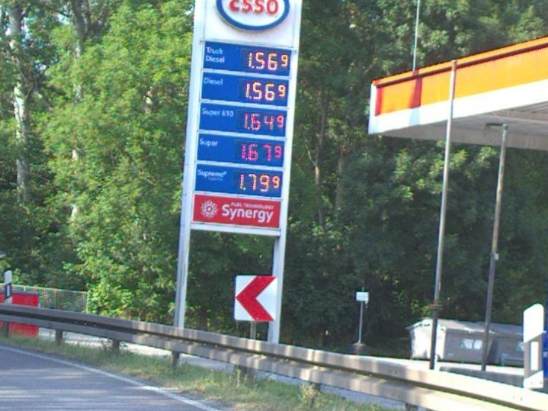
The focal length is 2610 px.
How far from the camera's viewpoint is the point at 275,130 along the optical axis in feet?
142

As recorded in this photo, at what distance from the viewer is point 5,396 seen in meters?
27.5

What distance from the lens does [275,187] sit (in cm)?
4338

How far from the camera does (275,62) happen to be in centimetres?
4341
